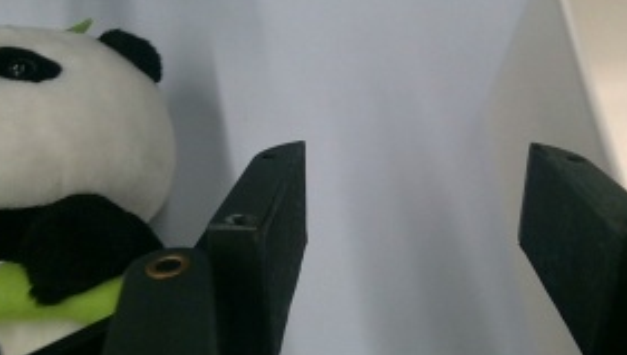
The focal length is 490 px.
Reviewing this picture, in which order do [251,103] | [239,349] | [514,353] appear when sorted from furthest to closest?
[251,103] → [514,353] → [239,349]

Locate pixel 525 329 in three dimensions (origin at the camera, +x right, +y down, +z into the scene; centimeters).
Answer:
(11.3, 8.1, 25.3)

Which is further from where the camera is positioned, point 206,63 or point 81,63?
point 206,63

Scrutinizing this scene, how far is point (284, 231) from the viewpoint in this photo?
85 mm

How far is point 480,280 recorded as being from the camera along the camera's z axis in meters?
0.262

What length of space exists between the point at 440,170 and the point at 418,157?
15 millimetres

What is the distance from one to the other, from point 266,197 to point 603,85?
27.9 cm

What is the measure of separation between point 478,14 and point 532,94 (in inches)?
5.61

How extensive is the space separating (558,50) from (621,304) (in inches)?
4.39

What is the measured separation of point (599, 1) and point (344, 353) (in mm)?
218

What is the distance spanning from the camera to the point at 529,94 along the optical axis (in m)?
0.193

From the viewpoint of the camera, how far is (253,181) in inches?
3.44

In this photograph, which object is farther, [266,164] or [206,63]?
[206,63]

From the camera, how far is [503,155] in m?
0.253

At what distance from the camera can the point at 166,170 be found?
246 millimetres

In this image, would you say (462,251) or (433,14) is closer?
(462,251)

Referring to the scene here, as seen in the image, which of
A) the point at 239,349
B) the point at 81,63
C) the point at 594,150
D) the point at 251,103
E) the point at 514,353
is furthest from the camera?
the point at 251,103

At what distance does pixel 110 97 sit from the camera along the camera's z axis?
224 millimetres

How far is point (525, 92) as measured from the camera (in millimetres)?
200

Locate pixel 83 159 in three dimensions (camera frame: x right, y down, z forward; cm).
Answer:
(-9.4, -0.8, 21.0)

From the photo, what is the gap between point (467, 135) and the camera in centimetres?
28.7

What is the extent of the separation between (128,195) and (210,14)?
0.159 m

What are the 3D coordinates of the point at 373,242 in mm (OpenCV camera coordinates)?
(35, 36, 276)
